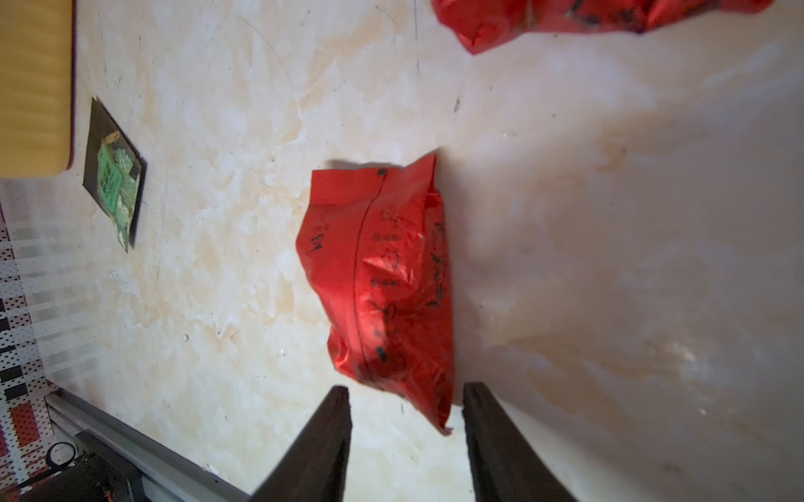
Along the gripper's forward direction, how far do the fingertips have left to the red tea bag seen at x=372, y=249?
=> 13 mm.
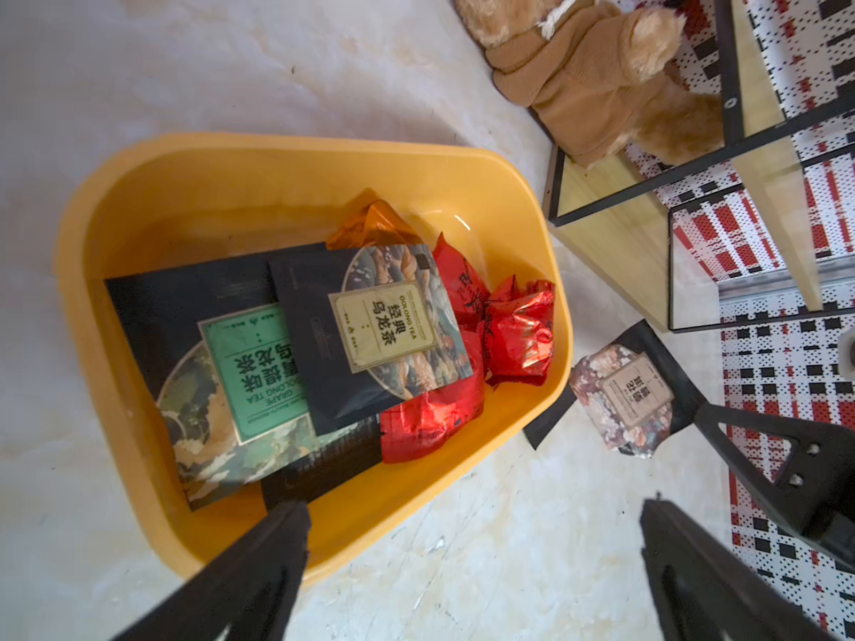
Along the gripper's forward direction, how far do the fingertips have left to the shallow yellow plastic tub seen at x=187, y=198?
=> 100 mm.
